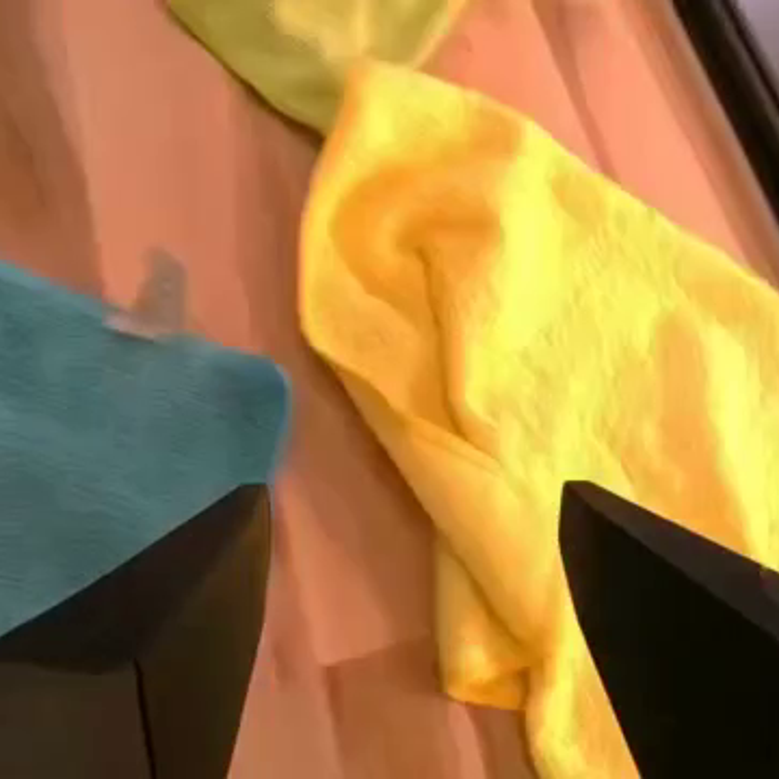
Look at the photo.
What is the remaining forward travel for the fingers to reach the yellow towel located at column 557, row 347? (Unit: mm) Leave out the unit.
162
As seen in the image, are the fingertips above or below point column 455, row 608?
above
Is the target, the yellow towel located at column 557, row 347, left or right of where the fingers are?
right
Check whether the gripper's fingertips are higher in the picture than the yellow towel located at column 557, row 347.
no
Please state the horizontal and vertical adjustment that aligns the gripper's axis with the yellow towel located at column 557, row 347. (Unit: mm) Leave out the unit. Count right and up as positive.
67, -22
